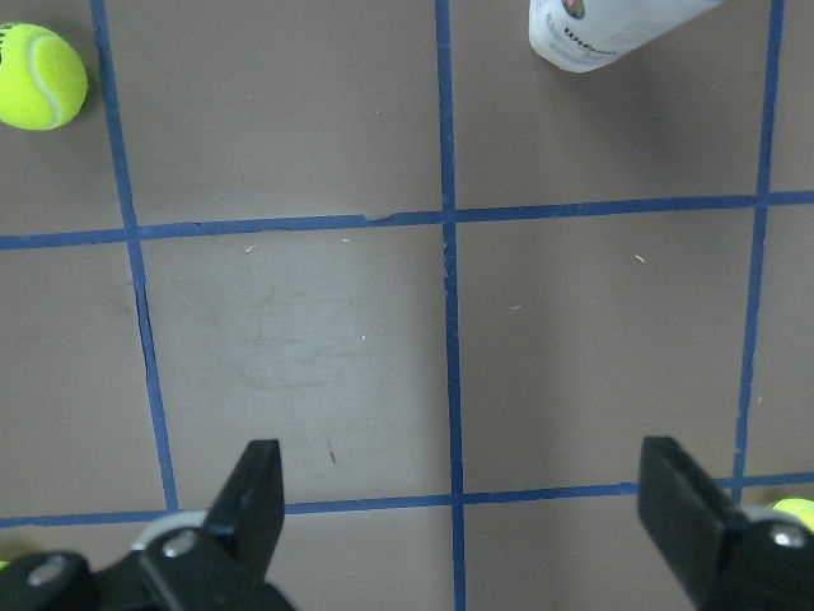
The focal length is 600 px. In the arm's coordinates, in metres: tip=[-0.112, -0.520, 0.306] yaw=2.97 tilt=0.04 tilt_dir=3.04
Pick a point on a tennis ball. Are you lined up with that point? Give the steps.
Tennis ball: pixel (43, 79)
Going straight down, the gripper lands at: (424, 273)
Offset right in the picture: about -0.239 m
Offset up in the picture: about 0.136 m
Picture right, in the arm's axes = (cos(yaw), sin(yaw)) = (cos(2.97), sin(2.97)) = (-0.985, 0.171)
Picture up, in the arm's axes = (-sin(yaw), cos(yaw)) = (-0.171, -0.985)
Move = offset right * picture right + offset up * picture up = -0.239 * (-0.985, 0.171) + 0.136 * (-0.171, -0.985) = (0.212, -0.175) m
Target = tip + move = (-0.112, -0.520) + (0.212, -0.175) = (0.100, -0.695) m
Length of the move = sqrt(0.212^2 + (-0.175)^2) = 0.275 m
Lined up (within 0.02 m)? 0.275 >= 0.02, so no
